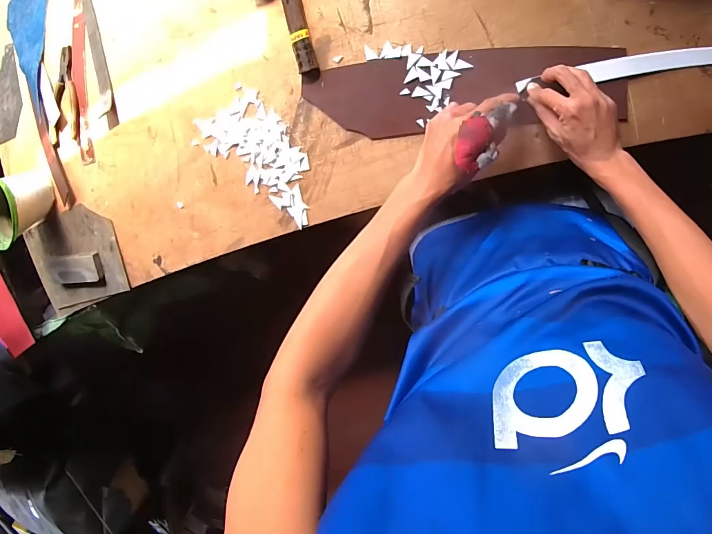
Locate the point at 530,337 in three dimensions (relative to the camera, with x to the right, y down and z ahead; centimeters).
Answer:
(12.9, 5.4, 29.6)

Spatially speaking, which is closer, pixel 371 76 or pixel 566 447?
pixel 566 447

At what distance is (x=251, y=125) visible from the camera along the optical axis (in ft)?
1.759

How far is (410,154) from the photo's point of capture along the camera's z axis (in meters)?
0.517

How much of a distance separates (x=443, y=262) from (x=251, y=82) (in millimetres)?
345

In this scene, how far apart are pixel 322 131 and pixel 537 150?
0.274m

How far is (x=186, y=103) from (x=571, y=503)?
61.7 cm

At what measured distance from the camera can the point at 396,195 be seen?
42.7cm

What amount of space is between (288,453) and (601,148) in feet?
1.351

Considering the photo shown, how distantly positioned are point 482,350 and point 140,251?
577mm

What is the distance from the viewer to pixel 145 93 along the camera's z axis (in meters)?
0.544

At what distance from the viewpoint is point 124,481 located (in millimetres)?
1359

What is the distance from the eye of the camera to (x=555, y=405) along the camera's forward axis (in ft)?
0.779

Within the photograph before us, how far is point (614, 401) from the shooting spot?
0.715ft

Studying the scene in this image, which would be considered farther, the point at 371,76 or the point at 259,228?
the point at 259,228

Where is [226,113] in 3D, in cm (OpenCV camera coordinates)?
(-18.6, -20.3, 53.7)

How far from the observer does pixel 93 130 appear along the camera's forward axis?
580mm

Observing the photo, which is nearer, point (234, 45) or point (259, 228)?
point (234, 45)

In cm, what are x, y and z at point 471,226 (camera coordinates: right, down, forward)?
(14.0, -5.0, 50.5)

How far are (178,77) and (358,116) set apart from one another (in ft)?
0.908

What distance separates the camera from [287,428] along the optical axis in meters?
0.284

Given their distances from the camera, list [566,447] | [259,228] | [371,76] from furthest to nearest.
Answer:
[259,228]
[371,76]
[566,447]

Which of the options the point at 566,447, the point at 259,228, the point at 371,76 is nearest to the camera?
the point at 566,447
